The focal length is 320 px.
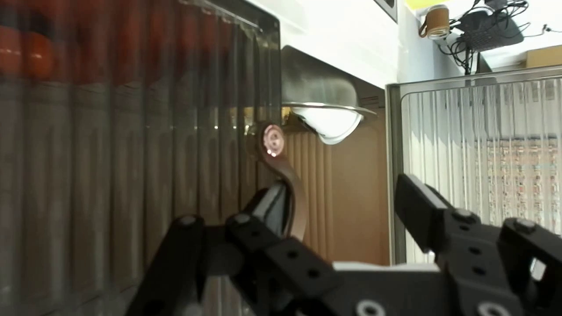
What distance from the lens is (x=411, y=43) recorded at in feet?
4.746

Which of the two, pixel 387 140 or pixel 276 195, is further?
pixel 387 140

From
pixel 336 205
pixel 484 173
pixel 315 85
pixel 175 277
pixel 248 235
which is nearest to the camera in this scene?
pixel 175 277

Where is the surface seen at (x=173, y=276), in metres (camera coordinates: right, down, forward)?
(-0.031, 0.033, 0.090)

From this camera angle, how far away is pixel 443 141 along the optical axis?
306 mm

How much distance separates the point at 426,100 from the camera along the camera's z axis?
0.311 m

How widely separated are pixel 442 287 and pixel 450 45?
6.612 feet

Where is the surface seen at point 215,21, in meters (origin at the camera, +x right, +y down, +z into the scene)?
(-0.033, -0.067, 0.158)

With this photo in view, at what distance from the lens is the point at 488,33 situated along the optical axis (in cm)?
159.4

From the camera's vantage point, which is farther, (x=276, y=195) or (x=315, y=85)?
(x=315, y=85)

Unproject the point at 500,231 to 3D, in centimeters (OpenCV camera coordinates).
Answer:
(7.9, 2.6, 11.8)

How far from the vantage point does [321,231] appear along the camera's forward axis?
1.331 feet

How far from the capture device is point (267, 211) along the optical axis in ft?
0.422

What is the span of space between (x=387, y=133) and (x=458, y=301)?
259 mm

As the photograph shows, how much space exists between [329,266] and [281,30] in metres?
0.153

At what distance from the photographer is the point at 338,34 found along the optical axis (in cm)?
24.3

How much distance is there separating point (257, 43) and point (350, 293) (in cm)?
13.6

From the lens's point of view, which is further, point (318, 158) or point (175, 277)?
point (318, 158)

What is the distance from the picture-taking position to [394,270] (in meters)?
0.097

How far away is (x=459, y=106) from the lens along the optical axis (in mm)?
302

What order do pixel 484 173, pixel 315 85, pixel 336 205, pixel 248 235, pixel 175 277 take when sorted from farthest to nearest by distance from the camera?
pixel 336 205 → pixel 484 173 → pixel 315 85 → pixel 248 235 → pixel 175 277

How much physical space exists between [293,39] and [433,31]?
4.888ft

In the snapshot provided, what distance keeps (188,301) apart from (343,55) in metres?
0.216
